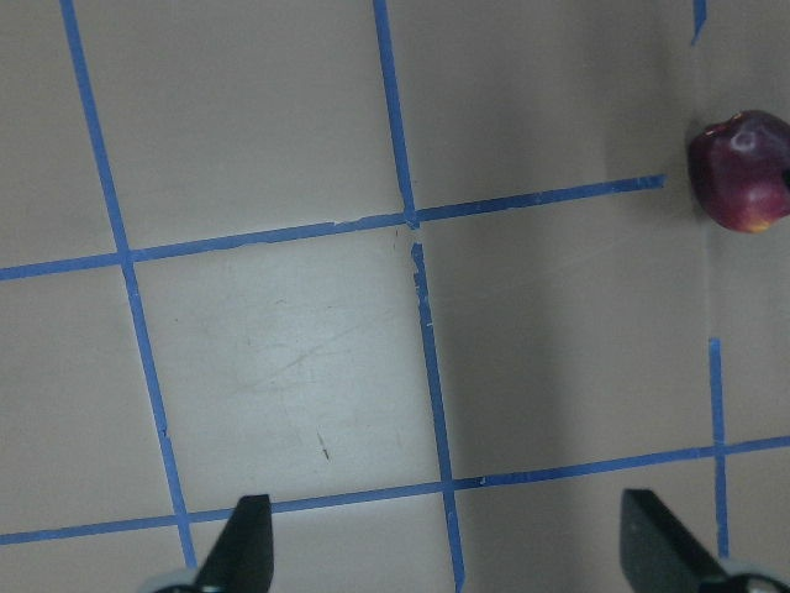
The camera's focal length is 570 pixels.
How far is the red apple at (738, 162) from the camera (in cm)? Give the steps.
Real size: about 8.3 cm
Endpoints: (738, 113), (738, 230)
Size in the image = 230 - 113 = 117 px
Depth = focal length * real size / size in the image = 570 * 8.3 / 117 = 40.4 cm
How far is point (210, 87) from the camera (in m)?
0.45
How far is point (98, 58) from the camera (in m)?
0.44
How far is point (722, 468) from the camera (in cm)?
50.2
